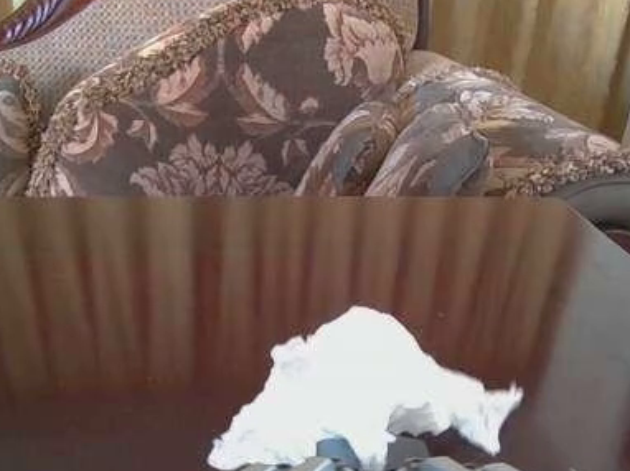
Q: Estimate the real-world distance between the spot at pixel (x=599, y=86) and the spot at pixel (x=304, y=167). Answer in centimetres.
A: Approximately 145 cm.
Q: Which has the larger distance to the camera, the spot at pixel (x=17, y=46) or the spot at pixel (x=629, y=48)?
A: The spot at pixel (x=629, y=48).
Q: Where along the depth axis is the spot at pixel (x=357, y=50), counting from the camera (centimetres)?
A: Approximately 128 cm.
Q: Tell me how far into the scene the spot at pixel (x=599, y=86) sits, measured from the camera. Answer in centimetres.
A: Approximately 227 cm.
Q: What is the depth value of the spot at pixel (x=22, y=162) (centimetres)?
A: Approximately 130 cm.
